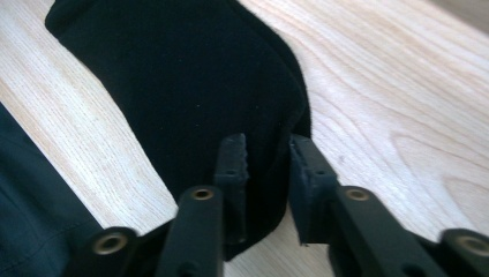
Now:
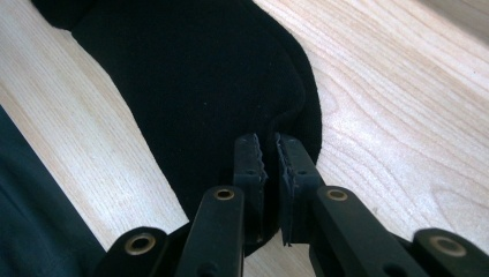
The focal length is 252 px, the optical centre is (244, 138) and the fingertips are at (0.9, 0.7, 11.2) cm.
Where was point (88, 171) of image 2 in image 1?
[83, 154]
